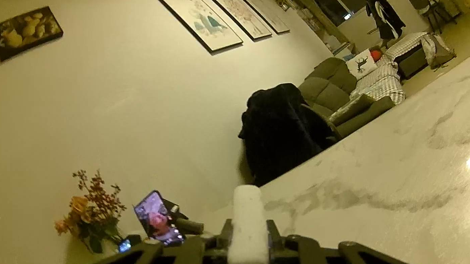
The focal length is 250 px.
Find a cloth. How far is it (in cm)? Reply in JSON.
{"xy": [282, 133], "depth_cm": 114.1}
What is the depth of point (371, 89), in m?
2.05
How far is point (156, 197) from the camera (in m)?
0.50
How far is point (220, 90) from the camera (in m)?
1.57
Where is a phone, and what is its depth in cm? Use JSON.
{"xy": [157, 221], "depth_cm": 48.4}
